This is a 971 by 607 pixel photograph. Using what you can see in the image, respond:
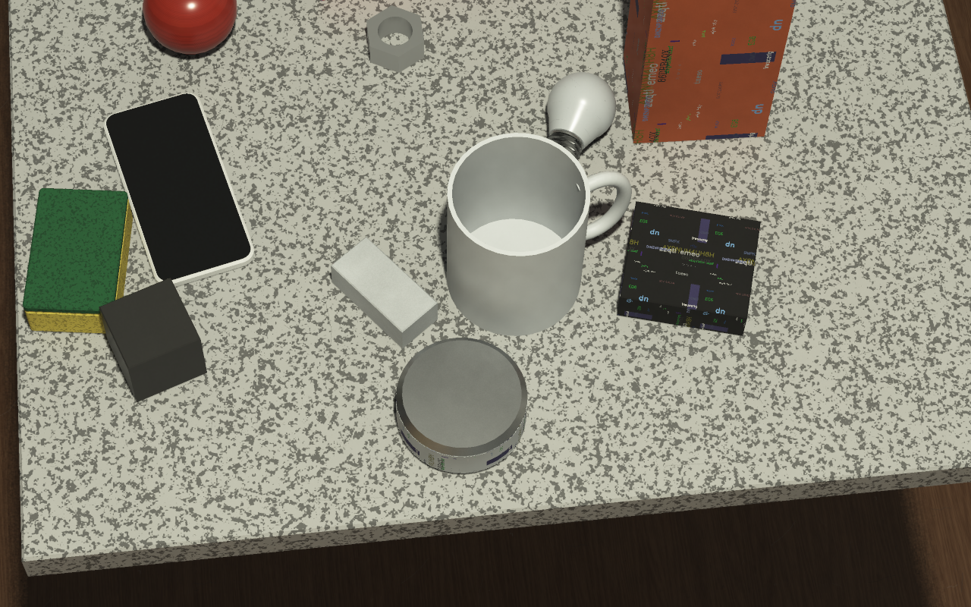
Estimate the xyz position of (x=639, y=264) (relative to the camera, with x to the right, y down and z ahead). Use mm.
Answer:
(103, -26, 1552)

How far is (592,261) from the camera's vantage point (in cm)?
158.3

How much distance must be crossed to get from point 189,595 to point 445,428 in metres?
0.97

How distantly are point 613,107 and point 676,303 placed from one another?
15.5cm

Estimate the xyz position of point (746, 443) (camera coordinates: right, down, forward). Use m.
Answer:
(0.171, 0.092, 1.521)

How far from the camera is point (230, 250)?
5.160 ft

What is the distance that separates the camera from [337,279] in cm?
155.8

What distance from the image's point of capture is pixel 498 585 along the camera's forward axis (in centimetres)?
239.8

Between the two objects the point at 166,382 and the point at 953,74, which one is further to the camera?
the point at 953,74

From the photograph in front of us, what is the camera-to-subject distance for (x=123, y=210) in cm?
155.5

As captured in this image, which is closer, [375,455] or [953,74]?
[375,455]

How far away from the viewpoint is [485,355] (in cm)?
150.9

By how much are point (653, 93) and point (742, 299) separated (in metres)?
0.15

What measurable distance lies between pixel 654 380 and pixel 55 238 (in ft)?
1.34

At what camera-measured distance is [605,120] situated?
5.247 feet

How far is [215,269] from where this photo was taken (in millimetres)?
1567

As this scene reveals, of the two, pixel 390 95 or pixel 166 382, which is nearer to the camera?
pixel 166 382
